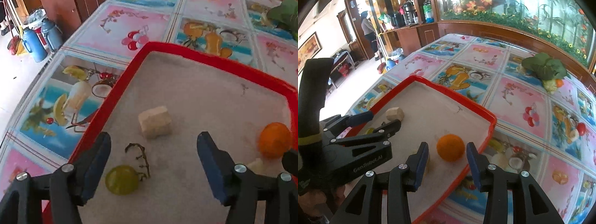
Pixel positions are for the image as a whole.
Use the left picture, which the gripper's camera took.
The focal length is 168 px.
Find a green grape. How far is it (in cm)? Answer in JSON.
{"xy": [121, 178], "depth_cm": 11.3}
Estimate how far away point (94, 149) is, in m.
0.091
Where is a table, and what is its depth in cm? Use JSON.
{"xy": [112, 31], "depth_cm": 24.8}
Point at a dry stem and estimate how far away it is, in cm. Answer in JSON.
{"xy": [144, 156], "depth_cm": 14.0}
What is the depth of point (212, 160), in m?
0.083
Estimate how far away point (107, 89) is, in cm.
18.9
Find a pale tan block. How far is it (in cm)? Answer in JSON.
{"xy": [155, 125], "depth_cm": 13.9}
